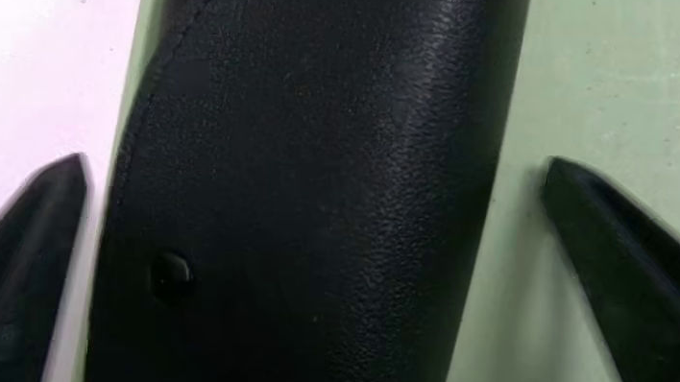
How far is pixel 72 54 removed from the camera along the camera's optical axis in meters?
0.149

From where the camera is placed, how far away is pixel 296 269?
0.106 metres

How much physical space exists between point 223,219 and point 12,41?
0.087m

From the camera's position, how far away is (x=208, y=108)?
11.1 centimetres

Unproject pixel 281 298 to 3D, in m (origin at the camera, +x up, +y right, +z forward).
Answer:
(-0.019, -0.010, 0.107)

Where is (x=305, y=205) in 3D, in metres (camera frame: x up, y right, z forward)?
(-0.003, -0.006, 0.106)

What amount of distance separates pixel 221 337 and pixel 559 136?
3.17 inches

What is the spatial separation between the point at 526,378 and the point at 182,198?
8.2 cm

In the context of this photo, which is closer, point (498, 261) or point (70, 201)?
point (70, 201)

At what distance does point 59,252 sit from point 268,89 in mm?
45

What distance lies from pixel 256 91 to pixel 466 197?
40mm

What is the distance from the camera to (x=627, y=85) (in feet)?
0.436

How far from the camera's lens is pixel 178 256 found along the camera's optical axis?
0.366 feet

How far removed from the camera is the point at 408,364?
0.107m

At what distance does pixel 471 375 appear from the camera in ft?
0.452

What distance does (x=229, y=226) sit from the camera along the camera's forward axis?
0.360 feet

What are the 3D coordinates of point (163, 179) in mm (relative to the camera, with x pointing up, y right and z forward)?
(2, -33, 113)

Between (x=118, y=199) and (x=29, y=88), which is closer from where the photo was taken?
(x=118, y=199)

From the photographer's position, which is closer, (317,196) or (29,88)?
(317,196)

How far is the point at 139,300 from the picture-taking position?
114mm
